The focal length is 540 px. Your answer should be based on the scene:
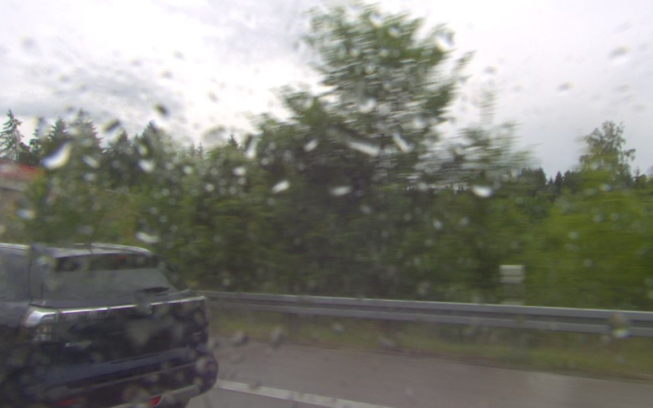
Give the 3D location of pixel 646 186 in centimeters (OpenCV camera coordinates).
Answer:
(602, -33, 1008)

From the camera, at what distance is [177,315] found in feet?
9.14

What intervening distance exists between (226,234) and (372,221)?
424cm

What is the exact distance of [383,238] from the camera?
41.3 ft

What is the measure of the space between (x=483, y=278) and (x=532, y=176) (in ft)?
7.71

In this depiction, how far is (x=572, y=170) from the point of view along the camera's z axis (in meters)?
9.92

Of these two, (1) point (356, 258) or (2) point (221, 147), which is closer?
(1) point (356, 258)

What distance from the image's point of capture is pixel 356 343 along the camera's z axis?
9.20 meters

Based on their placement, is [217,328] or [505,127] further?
[505,127]

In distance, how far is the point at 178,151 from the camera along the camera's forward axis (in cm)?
1726

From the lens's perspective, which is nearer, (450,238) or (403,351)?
(403,351)

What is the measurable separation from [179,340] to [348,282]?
34.3 ft

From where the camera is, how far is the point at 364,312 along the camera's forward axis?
869 cm

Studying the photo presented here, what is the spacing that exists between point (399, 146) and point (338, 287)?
353 cm

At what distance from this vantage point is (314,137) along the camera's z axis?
11537 millimetres

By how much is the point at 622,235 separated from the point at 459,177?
3.43 m

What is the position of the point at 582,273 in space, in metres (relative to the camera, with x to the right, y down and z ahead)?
(5.35, 1.39, 11.06)

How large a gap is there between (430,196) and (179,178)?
8.59 meters

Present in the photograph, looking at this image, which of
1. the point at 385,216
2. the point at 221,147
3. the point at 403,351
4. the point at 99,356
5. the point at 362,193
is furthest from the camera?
the point at 221,147

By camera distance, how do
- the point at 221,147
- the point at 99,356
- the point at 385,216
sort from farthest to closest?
the point at 221,147 > the point at 385,216 > the point at 99,356

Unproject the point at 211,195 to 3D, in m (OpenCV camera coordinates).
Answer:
(-3.25, -0.22, 15.55)

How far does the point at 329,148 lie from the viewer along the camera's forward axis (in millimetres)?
12469

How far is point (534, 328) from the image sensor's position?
7202mm
